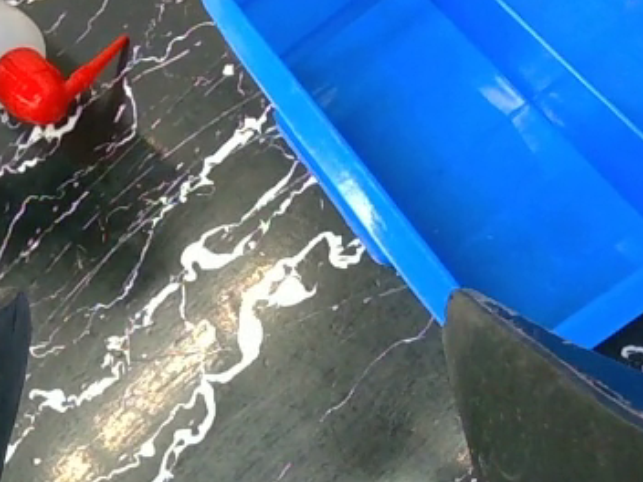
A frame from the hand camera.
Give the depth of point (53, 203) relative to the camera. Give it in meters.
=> around 0.375 meters
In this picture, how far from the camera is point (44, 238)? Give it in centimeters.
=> around 37.0 centimeters
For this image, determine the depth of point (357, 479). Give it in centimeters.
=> around 30.2 centimeters
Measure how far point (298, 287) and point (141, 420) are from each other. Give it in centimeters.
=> around 9.6 centimeters
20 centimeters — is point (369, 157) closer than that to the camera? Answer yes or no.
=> no
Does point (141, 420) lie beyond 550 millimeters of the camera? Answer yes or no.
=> no
